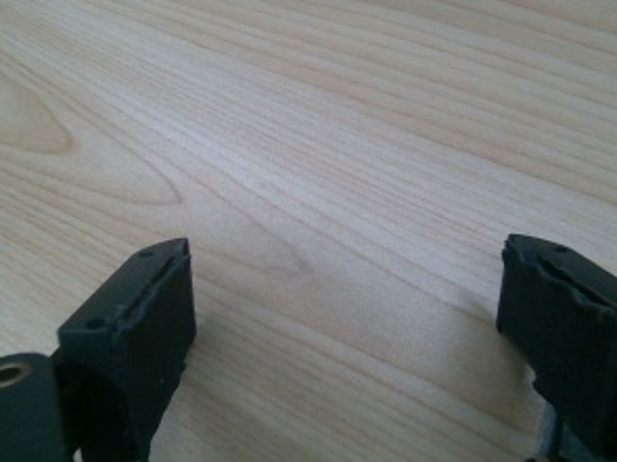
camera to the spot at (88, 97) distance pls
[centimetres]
14.3 cm
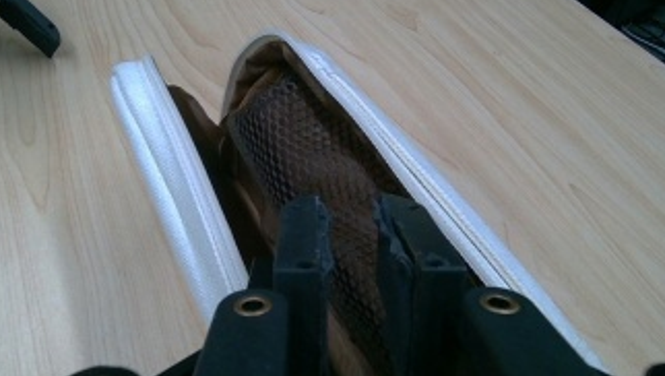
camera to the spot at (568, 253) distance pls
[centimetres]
26.0 cm
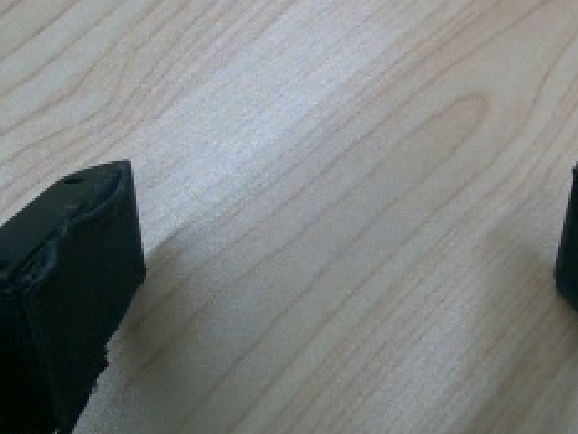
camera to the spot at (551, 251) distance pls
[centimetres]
10.2 cm
